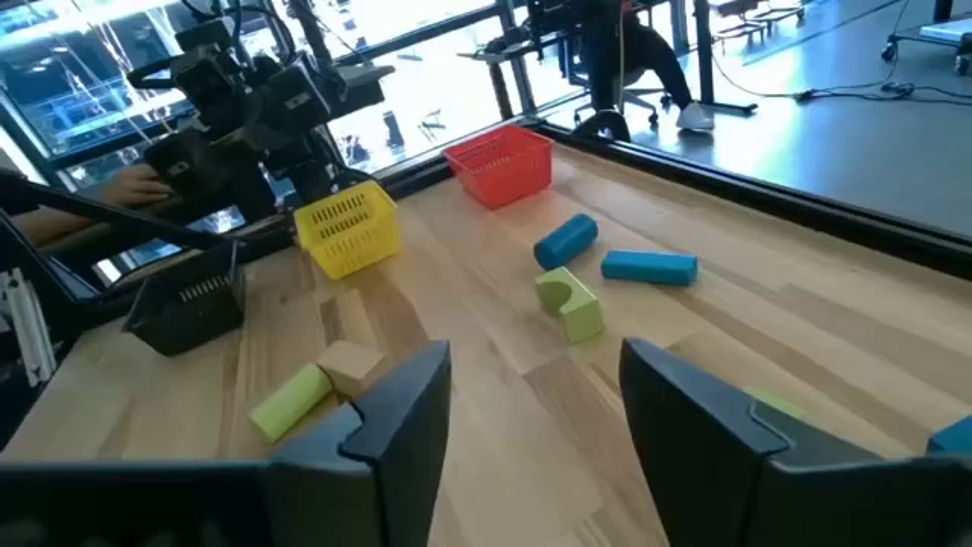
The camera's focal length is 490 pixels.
Measure the sideways offset of the blue cylinder at 571,237 from the jaws. right by 0.060 m
How far do the fingertips need to slide left or right to match up with the green block at 568,301? right by 0.043 m
Approach-axis distance from fingertips to the green block at 568,301, please. roughly 0.245 m
